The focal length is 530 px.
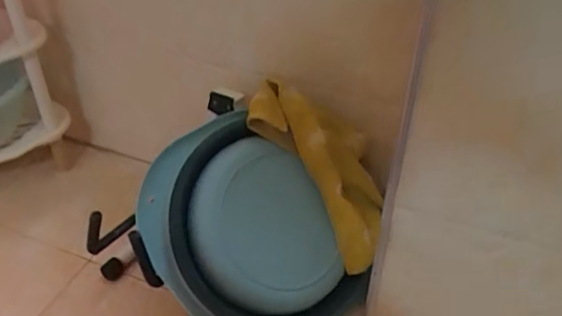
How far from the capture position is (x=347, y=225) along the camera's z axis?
2.693 feet

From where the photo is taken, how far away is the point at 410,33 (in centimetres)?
64.6

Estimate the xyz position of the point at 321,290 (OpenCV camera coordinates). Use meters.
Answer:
(0.063, 0.205, 0.816)

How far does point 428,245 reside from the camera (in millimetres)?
678

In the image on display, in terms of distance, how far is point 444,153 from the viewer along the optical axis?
0.576m

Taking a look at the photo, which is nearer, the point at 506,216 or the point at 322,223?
the point at 506,216

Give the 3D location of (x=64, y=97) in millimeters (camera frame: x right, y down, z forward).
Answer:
(-460, -130, 1119)

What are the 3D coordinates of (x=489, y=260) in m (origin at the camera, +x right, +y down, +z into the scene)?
(0.258, 0.127, 0.653)

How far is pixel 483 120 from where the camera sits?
52.7cm

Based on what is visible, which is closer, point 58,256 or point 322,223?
point 322,223

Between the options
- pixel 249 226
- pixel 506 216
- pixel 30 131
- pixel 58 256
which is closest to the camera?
pixel 506 216

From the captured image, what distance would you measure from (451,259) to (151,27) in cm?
64.4

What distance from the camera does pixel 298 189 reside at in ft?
2.598

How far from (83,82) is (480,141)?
82.8cm

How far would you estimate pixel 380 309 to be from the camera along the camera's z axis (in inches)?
31.15

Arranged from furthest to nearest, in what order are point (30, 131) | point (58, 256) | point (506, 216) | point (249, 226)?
point (30, 131) > point (58, 256) > point (249, 226) > point (506, 216)

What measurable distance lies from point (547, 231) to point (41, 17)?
94.5 cm

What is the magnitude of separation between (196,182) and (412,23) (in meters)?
0.383

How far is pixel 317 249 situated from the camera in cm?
79.9

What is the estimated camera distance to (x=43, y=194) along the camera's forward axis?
103.5cm

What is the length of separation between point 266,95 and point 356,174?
7.37 inches

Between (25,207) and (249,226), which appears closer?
(249,226)

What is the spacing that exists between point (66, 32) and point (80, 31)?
0.028 m
